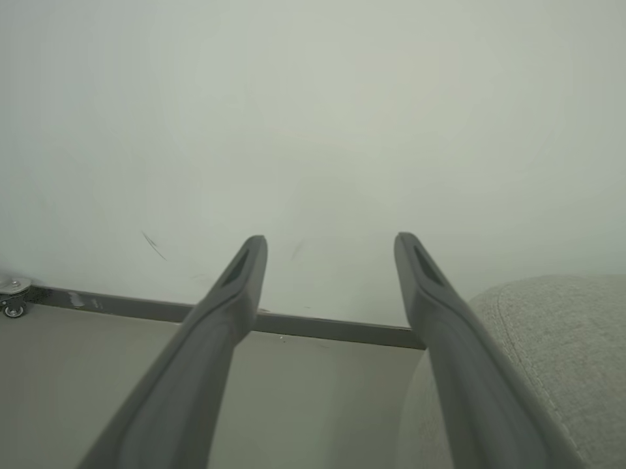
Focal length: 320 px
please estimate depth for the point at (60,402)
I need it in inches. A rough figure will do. About 19 inches from the camera.
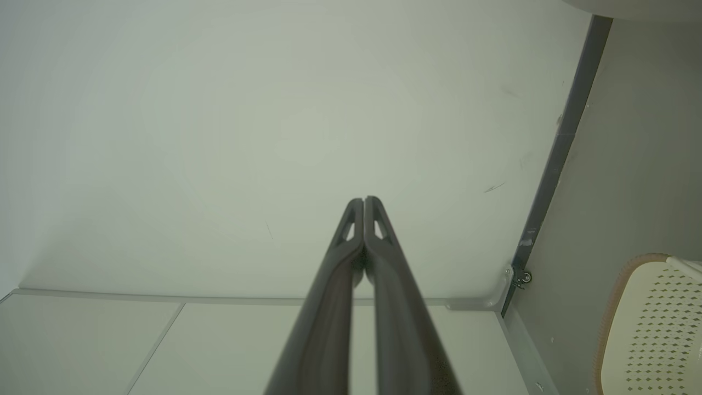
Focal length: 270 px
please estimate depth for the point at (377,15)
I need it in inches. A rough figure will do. About 21 inches from the camera.
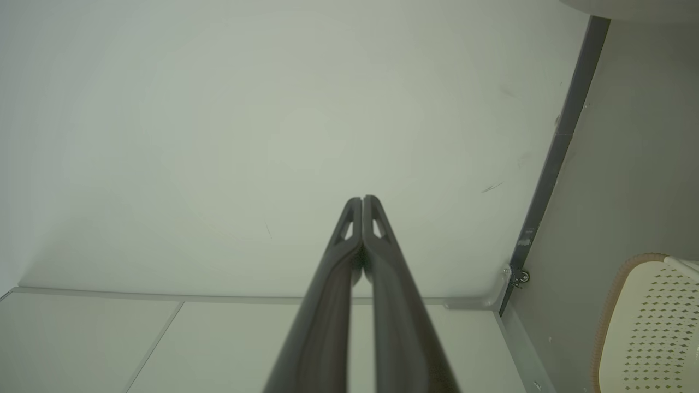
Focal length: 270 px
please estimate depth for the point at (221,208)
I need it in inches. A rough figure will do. About 33 inches from the camera.
